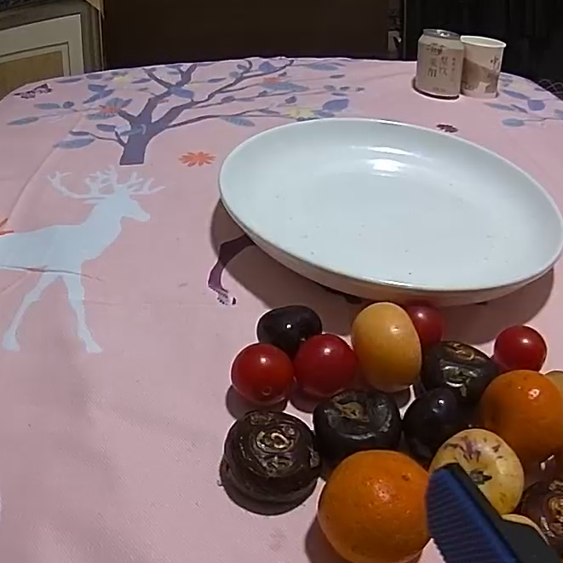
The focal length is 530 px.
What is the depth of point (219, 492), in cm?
21.9
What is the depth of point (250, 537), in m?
0.201
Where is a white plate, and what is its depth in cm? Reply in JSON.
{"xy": [381, 210], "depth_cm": 37.9}
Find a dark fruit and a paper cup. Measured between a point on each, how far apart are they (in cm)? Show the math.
Dark fruit: at (272, 461), depth ≈ 20.8 cm
Paper cup: at (480, 49), depth ≈ 57.9 cm
Difference in the image plane ≈ 55.5 cm
Depth difference = 57.9 - 20.8 = 37.1 cm
Straight-line distance = √(difference in the image plane² + depth difference²) = √(55.5² + 37.1²) = 66.8 cm
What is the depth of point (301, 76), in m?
0.686
